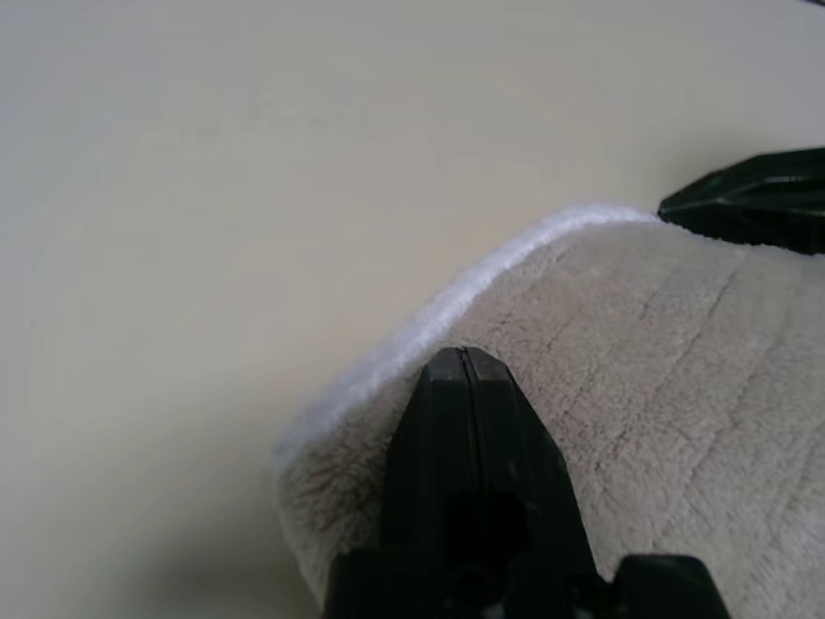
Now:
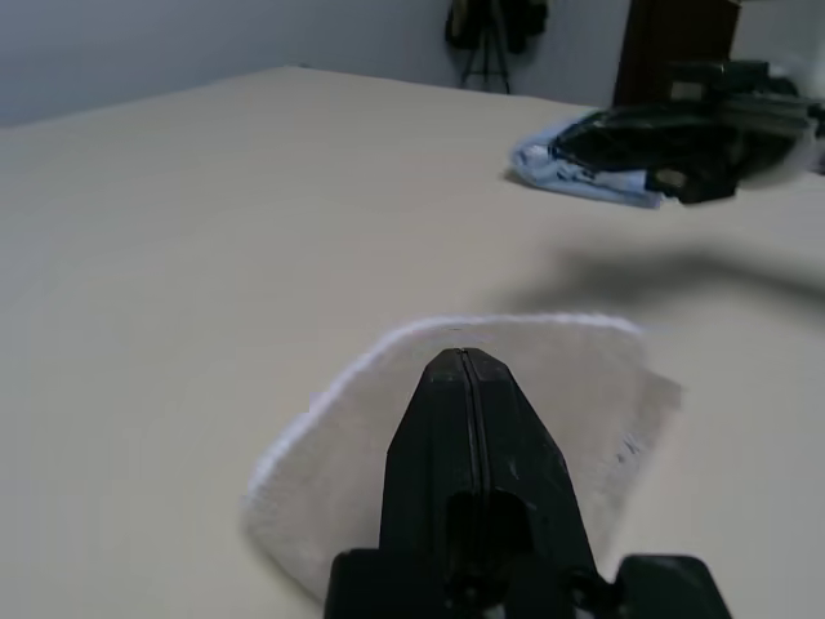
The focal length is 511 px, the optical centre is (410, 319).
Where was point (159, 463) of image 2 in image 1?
[168, 278]
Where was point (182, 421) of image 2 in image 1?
[215, 219]
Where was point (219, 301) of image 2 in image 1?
[304, 52]
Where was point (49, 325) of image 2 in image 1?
[66, 37]
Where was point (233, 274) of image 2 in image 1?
[331, 18]
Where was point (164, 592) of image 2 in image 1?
[132, 499]
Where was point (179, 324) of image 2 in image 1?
[241, 73]
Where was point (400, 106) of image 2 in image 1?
out of view
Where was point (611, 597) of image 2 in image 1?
on the gripper
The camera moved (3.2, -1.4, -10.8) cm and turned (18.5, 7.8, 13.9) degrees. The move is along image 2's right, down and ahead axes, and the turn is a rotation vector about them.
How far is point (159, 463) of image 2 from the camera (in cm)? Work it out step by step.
In image 1: (168, 278)
Lens distortion: small
With the camera's turn undone = (168, 278) rotated by (-18.5, -7.8, -13.9) degrees = (80, 526)
Shift in x = 80 − 159 = -79 px
Pixels from centre = 80 − 410 = -330 px
Depth = (focal length × move right − pixels from centre × move ahead) ÷ shift = (511 × 3.2 − (-330) × (-10.8)) ÷ (-79) = (1635.2 − 3564) ÷ (-79) = -1928.8 ÷ (-79) = 24.4 cm
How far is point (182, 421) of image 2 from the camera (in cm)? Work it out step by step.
In image 1: (215, 219)
Lens distortion: small
With the camera's turn undone = (215, 219) rotated by (-18.5, -7.8, -13.9) degrees = (130, 446)
Shift in x = 130 − 182 = -52 px
Pixels from centre = 130 − 410 = -280 px
Depth = (focal length × move right − pixels from centre × move ahead) ÷ shift = (511 × 3.2 − (-280) × (-10.8)) ÷ (-52) = (1635.2 − 3024) ÷ (-52) = -1388.8 ÷ (-52) = 26.7 cm
